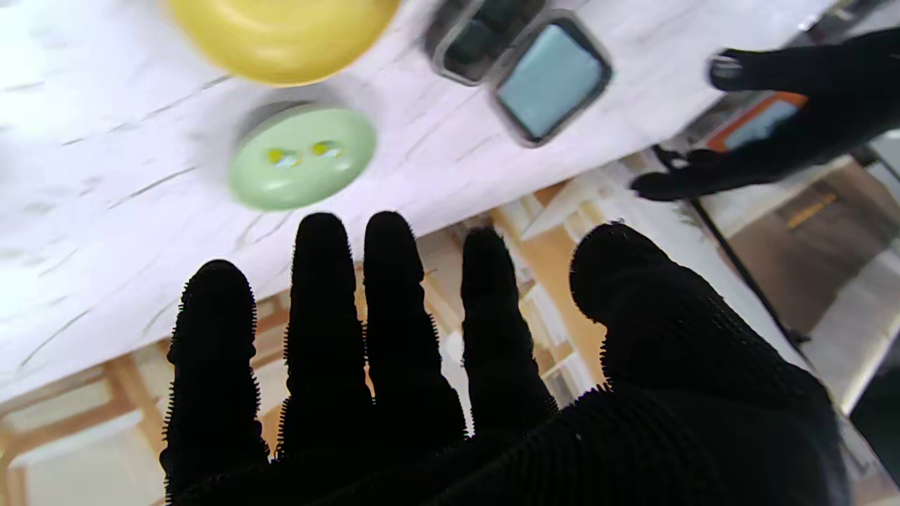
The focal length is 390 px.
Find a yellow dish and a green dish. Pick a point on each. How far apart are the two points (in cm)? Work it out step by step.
Yellow dish: pixel (283, 43), depth: about 17.5 cm
Green dish: pixel (304, 155), depth: about 25.3 cm
Offset in the image plane: about 3.6 cm
Depth offset = 25.3 - 17.5 = 7.8 cm
Straight-line distance = sqrt(offset in the image plane^2 + depth offset^2) = sqrt(3.6^2 + 7.8^2) = 8.6 cm
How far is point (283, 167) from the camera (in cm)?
25.0
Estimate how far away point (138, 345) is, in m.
0.384
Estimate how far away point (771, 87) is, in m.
0.222
